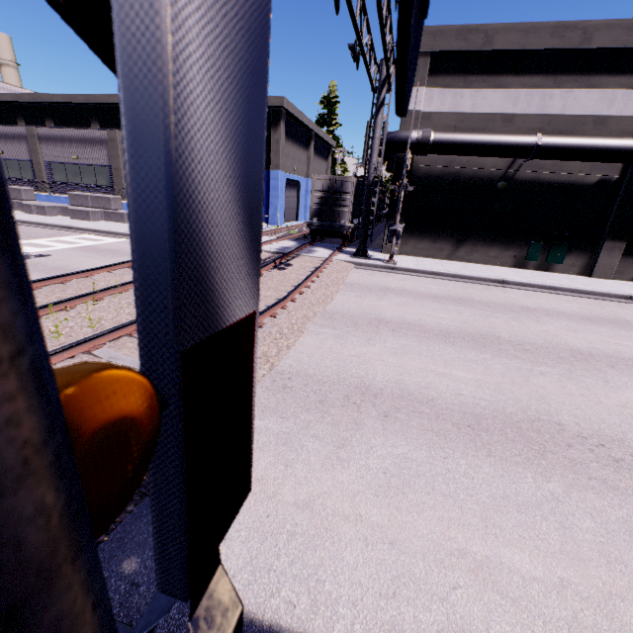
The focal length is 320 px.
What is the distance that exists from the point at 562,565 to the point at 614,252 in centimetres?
1920

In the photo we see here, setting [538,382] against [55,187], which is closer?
[538,382]

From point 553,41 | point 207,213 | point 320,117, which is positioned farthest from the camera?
point 320,117

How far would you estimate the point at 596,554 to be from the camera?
3.22m

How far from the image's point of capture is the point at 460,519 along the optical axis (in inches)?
136

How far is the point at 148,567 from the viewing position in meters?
2.81

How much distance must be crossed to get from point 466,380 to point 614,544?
3.17 metres

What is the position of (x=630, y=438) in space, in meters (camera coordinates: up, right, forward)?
(-1.93, 4.95, 4.99)

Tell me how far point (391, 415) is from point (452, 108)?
688 inches

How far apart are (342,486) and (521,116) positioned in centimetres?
1938

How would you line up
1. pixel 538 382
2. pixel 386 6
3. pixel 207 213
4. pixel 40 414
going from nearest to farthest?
pixel 40 414 → pixel 207 213 → pixel 538 382 → pixel 386 6

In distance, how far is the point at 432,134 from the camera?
15.6 metres

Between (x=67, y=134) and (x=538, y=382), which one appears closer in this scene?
(x=538, y=382)

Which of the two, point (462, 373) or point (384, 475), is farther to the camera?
point (462, 373)

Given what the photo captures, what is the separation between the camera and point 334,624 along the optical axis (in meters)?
2.53

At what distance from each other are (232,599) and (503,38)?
21254 mm

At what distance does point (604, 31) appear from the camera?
1369 cm

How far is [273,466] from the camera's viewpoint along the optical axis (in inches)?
156

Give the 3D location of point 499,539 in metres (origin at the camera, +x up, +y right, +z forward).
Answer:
(-2.32, 1.91, 3.29)

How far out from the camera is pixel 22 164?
2736 cm

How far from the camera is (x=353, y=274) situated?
14.4 m

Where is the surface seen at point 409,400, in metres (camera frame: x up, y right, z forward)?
(-1.46, 1.63, 5.51)

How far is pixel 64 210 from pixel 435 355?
29333 mm
